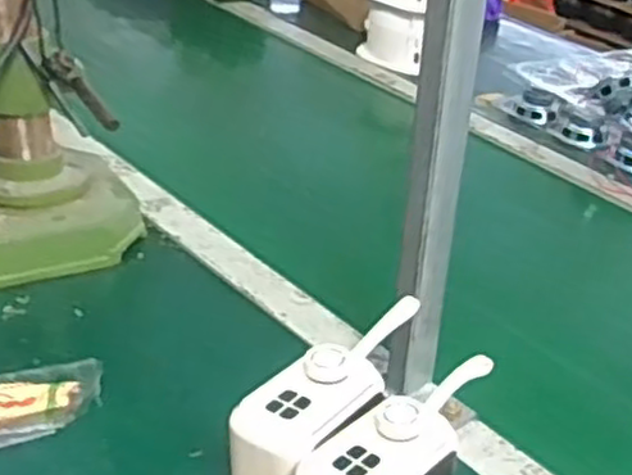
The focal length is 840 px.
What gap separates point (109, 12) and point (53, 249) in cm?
107.5

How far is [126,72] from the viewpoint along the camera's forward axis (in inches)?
66.42

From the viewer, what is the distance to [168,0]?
1704 mm

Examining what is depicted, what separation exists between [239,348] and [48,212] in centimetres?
21.9

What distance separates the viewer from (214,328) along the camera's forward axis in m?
0.705

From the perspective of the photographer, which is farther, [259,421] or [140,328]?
[140,328]

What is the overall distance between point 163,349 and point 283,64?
0.978 m

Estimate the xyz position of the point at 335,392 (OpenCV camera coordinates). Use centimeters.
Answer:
(1.2, 8.9, 48.9)

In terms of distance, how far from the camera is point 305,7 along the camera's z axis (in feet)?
5.147

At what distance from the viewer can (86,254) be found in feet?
2.562

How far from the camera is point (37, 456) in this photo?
57.0 cm

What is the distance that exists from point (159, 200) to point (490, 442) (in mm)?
437

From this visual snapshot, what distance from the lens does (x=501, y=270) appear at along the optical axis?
123.0 cm

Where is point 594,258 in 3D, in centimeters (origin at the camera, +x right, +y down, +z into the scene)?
(37.4, 2.6, 109.2)

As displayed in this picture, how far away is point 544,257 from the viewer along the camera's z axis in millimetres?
1177

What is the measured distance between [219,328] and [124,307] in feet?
0.283

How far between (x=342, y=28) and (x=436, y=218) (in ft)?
3.411

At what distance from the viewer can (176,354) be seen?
0.669 meters

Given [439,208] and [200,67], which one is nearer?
[439,208]

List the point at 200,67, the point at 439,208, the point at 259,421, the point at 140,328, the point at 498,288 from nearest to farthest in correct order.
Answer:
the point at 259,421
the point at 439,208
the point at 140,328
the point at 498,288
the point at 200,67

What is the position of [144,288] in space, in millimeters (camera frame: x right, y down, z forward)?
(-138, 45, 764)

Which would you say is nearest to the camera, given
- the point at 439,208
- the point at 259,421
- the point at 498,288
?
the point at 259,421

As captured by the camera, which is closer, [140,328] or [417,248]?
[417,248]
